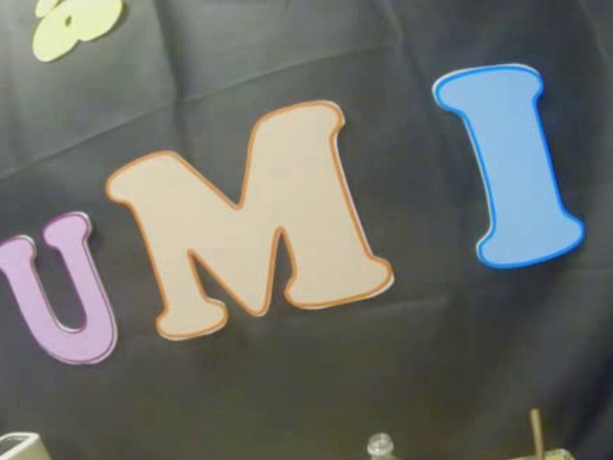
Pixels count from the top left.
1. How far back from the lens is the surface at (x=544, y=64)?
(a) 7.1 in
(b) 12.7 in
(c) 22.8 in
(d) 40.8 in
c
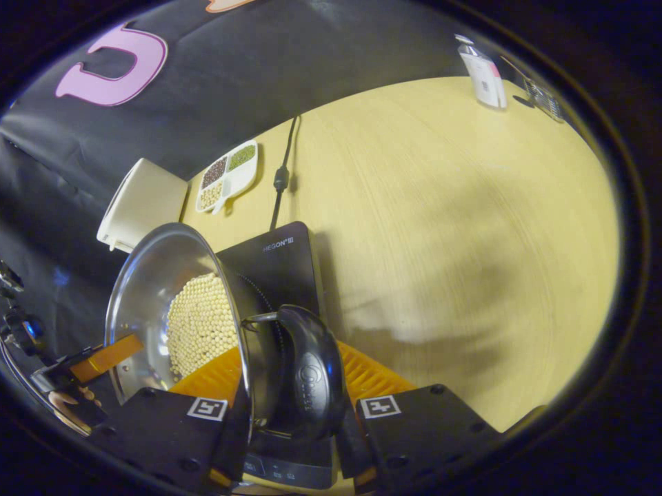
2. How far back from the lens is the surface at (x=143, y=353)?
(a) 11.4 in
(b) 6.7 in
b
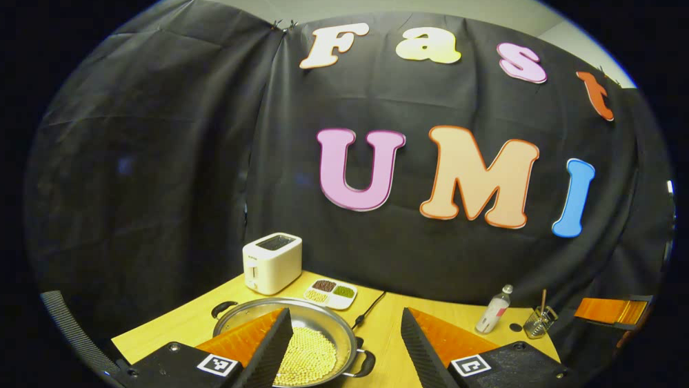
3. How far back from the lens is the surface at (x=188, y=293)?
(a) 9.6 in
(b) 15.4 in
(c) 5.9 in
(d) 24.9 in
d
